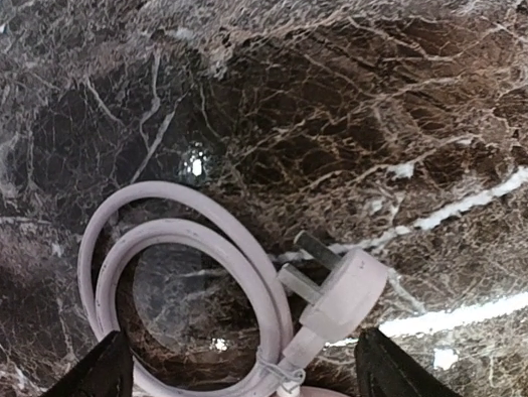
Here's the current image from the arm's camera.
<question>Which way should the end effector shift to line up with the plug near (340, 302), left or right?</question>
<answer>Right</answer>
